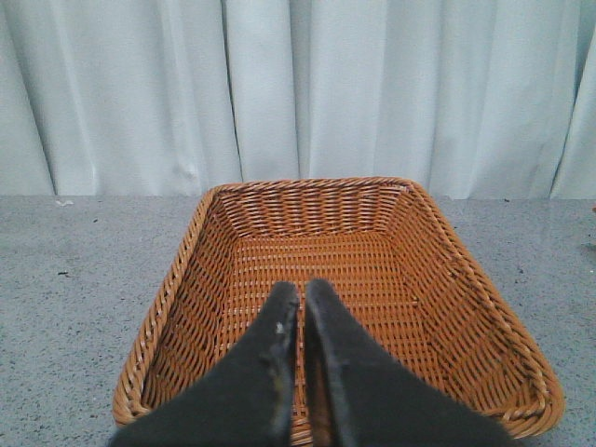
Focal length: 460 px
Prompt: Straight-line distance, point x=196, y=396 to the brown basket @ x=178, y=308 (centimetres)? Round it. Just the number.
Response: 29

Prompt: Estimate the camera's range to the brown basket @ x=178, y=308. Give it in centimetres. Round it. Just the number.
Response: 34

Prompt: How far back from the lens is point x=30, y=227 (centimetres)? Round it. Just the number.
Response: 58

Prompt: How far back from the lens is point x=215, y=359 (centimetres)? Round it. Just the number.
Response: 35

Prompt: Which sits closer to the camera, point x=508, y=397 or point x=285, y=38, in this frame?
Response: point x=508, y=397

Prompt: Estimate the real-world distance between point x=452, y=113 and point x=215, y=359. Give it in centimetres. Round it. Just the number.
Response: 45

